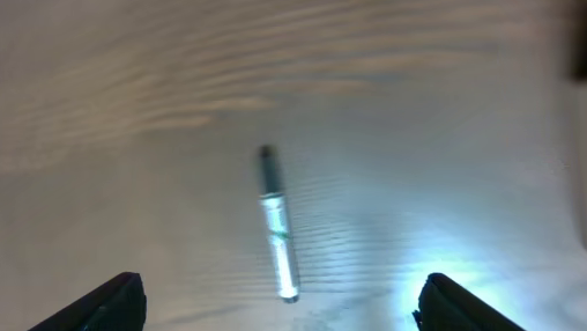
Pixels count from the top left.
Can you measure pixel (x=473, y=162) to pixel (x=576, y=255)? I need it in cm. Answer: 11.1 centimeters
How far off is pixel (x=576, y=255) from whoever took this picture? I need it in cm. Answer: 31.0 centimeters
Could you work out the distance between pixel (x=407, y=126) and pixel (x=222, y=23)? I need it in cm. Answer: 17.8 centimeters
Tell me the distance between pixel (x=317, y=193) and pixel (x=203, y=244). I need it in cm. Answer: 12.3 centimeters
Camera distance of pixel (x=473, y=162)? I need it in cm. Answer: 30.8 centimeters
